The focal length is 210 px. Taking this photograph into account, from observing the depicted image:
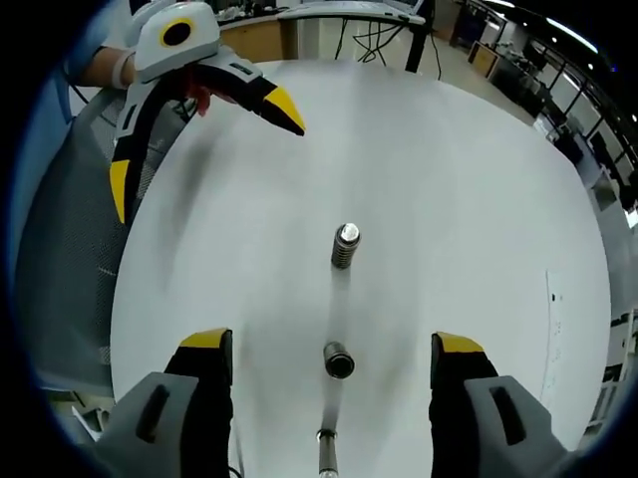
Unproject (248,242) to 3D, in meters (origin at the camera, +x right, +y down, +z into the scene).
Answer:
(-0.070, -0.001, 0.178)

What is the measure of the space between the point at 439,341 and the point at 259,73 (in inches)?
9.19

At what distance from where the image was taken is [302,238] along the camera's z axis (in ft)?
0.59

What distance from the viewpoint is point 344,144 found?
0.737 feet

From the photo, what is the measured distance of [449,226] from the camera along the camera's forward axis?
19.1 centimetres

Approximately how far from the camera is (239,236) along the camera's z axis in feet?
0.59

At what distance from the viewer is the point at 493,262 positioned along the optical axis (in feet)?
0.58

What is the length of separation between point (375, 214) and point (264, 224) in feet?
0.33

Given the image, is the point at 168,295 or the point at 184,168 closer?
the point at 168,295

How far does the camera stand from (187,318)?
150 mm

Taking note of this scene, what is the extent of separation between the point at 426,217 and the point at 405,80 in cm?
33.4

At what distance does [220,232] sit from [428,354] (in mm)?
215

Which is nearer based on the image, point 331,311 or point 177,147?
point 331,311

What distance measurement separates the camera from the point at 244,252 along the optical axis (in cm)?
17.5

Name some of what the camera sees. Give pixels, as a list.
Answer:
- bare pin (325, 449)

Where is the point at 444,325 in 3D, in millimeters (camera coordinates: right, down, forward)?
(102, 72, 156)

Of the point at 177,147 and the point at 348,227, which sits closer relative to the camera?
the point at 348,227

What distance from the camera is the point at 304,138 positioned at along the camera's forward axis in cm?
22.6
